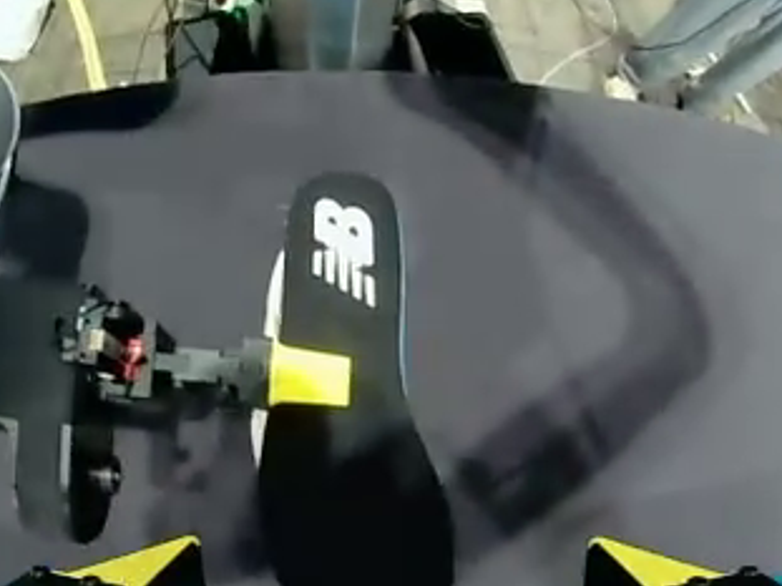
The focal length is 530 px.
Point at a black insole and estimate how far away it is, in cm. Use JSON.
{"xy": [355, 511], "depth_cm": 23.3}
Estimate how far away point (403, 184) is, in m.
0.537
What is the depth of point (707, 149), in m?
0.620
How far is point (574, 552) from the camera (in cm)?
49.4
